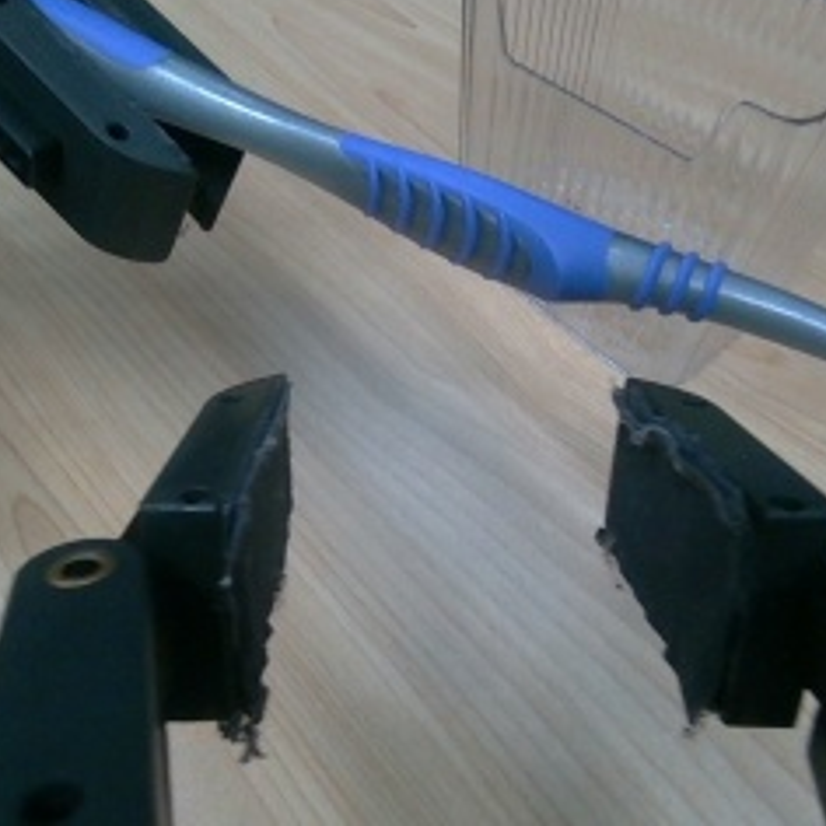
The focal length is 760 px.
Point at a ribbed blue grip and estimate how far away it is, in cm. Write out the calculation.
Location: (477, 222)
Edge pixels: (365, 173), (606, 277)
Apparent size = √((606 − 365)² + (277 − 173)²) = 262 px
Actual size ≈ 3.3 cm
Distance from the camera = focal length × actual size ÷ apparent size = 760 × 3.3 ÷ 262 = 9.6 cm
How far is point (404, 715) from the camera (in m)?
0.191
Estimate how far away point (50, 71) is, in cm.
10.5
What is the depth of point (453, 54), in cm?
38.1
